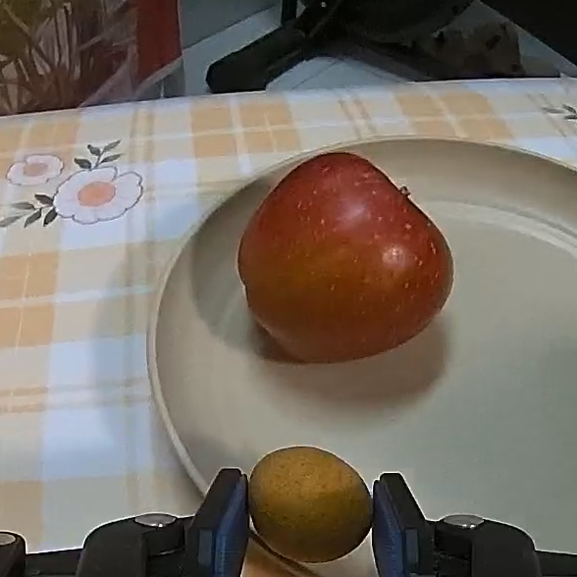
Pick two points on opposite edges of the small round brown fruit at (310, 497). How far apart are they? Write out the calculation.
Actual span ≈ 2.4 cm
Opposite edges: (310, 447), (310, 563)
Span in pixels = 563 - 447 = 116 px
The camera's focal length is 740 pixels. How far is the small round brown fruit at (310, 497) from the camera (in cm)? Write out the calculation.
Depth = focal length * actual span / span in pixels = 740 * 2.4 / 116 = 15.3 cm
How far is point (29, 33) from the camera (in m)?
0.705
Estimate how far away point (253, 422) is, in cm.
21.9
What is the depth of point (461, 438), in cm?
21.8
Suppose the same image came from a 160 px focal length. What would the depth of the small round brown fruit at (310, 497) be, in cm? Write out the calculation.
Depth = focal length * actual span / span in pixels = 160 * 2.4 / 116 = 3.3 cm
